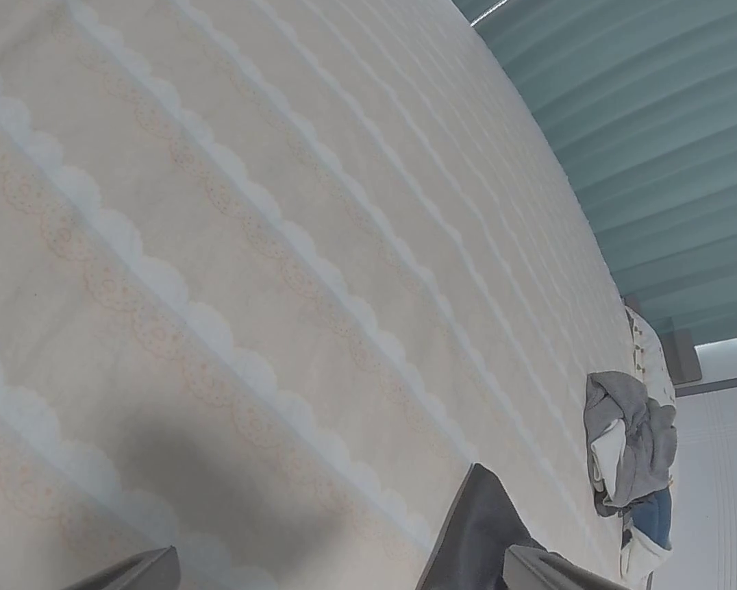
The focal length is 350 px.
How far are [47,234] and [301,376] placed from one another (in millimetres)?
132

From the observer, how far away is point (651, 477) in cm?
42.4

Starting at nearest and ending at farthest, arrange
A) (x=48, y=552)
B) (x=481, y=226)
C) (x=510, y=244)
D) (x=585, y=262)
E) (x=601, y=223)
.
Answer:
(x=48, y=552), (x=481, y=226), (x=510, y=244), (x=585, y=262), (x=601, y=223)

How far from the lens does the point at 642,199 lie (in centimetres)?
129.9

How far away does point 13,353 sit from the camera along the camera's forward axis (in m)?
0.090

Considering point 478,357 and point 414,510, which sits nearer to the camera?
point 414,510

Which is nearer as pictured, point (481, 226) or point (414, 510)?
point (414, 510)

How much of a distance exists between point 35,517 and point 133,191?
0.141 m

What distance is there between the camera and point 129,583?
4.8 cm

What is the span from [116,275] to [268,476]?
110mm

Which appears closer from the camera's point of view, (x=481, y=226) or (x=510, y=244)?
(x=481, y=226)

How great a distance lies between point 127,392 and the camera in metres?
0.115

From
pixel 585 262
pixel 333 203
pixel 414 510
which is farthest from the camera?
pixel 585 262

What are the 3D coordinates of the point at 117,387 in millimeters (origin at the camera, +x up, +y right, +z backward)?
(-31, -95, -113)

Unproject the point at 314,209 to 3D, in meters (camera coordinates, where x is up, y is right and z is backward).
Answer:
(0.053, -0.033, -0.222)

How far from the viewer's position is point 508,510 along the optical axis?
23.7 cm

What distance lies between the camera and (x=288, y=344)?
0.573 ft

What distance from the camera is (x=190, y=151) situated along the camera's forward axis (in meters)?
0.175

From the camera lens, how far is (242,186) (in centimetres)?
19.1

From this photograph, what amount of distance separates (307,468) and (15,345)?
0.136 meters

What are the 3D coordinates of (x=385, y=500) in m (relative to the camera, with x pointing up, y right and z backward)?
(-0.116, 0.011, -0.181)

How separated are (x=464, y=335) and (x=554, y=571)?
0.236 metres

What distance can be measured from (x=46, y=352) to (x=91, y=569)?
3.20 inches
